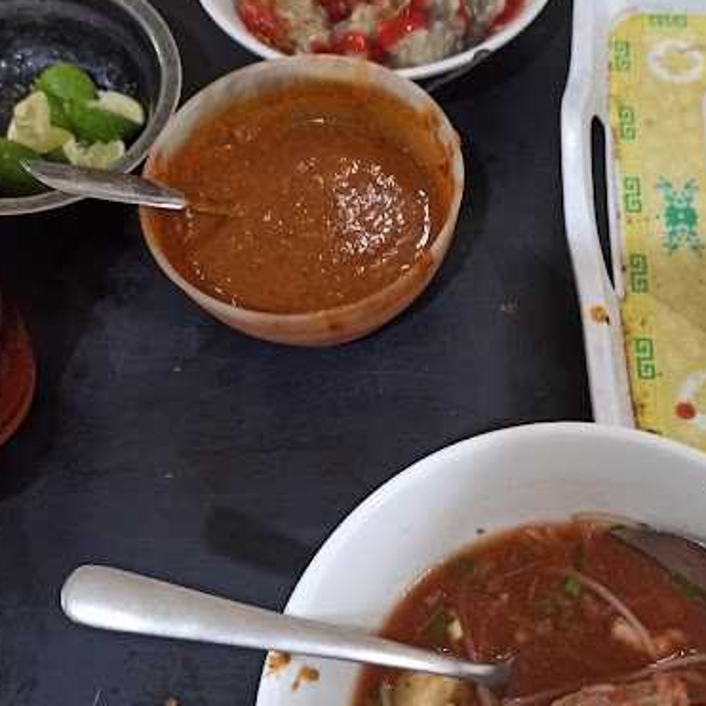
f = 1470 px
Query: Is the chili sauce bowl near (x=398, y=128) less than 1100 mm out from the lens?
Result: Yes.
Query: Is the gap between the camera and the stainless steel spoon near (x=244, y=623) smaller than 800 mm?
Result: Yes.
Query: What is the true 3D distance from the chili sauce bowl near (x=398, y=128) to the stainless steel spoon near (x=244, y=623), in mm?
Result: 225 mm.
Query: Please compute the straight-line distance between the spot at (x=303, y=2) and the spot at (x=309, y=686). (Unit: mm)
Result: 308 mm.
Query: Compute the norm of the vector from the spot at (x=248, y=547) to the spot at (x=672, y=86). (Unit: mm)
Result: 269 mm.
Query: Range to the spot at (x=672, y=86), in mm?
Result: 627 mm.
